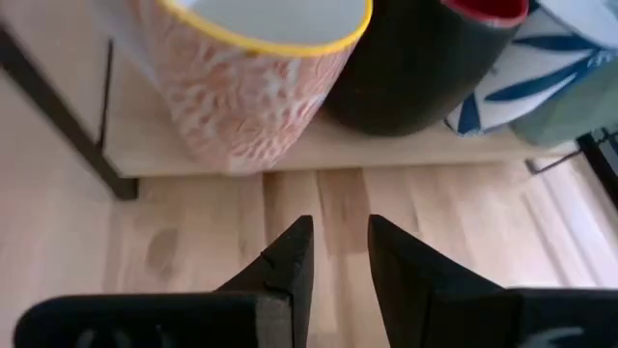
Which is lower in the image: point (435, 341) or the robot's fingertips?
point (435, 341)

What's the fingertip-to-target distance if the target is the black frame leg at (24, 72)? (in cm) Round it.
12

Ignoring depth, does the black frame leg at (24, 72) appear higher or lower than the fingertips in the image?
higher

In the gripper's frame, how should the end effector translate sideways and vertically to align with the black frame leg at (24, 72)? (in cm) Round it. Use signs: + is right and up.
-10, 5

